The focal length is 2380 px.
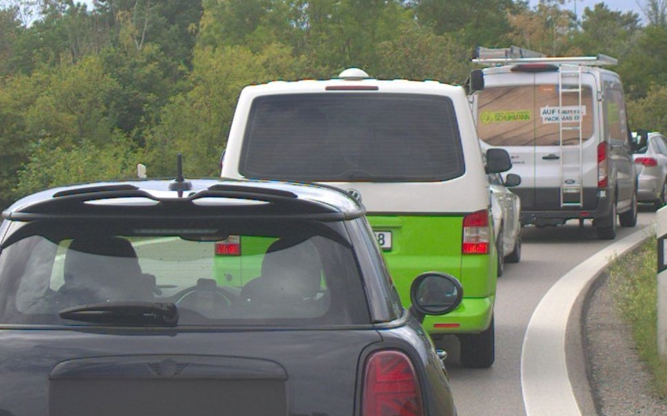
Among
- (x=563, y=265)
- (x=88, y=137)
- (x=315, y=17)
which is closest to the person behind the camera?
(x=563, y=265)

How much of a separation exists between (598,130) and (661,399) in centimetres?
1792

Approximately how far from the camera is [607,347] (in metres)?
18.4

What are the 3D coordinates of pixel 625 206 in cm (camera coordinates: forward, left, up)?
(3266, -398, 2)

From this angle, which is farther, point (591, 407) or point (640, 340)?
point (640, 340)

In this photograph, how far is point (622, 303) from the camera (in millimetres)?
22936

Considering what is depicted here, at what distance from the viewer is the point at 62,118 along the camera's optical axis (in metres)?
64.3

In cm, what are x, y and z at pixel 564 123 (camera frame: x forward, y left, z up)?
(3273, -316, 116)

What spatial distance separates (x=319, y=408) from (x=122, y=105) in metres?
68.9

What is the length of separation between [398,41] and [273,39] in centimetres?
403

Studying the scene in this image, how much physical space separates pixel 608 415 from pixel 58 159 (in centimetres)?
4701

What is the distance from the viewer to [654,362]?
55.6ft

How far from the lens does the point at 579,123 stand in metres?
32.7

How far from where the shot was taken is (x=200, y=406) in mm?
6726

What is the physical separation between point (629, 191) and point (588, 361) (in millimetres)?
16134

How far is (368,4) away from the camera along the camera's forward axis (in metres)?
76.4

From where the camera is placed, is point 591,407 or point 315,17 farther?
point 315,17

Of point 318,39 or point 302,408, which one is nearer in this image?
point 302,408

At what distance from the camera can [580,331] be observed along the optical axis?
19.1 m

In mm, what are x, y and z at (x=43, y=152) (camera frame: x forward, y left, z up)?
(65024, 7965, 1522)

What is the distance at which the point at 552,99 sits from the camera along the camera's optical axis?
32793 mm

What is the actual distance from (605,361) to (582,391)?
2124mm

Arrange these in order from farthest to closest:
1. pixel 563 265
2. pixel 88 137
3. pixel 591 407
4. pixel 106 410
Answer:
pixel 88 137 → pixel 563 265 → pixel 591 407 → pixel 106 410
